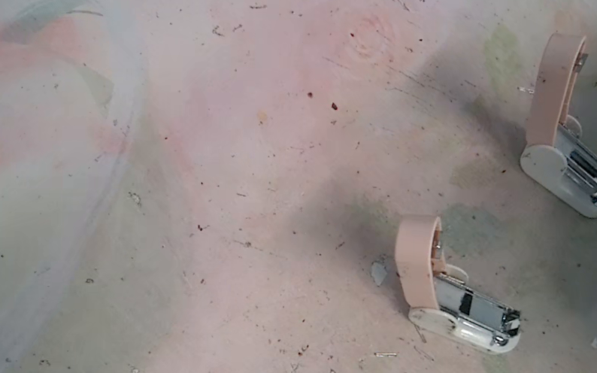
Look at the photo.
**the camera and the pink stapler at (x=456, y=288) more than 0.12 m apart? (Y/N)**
Y

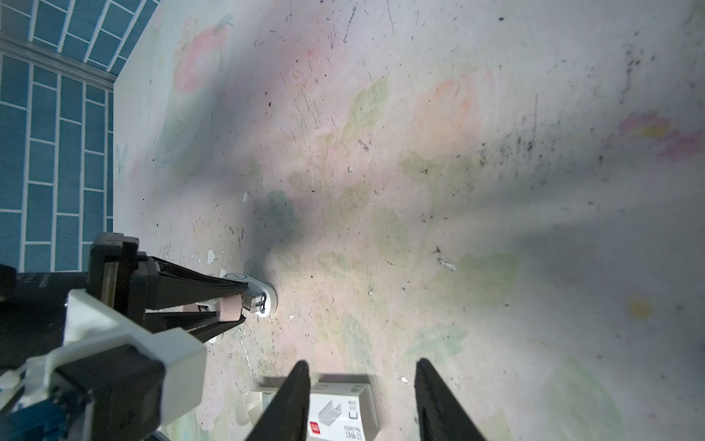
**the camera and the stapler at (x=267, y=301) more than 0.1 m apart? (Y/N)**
Y

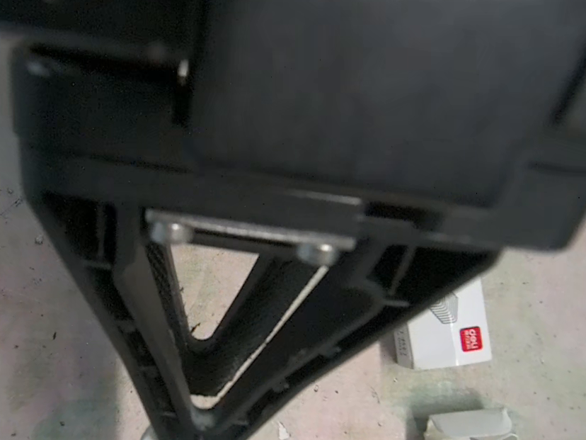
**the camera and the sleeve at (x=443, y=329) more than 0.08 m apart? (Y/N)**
Y

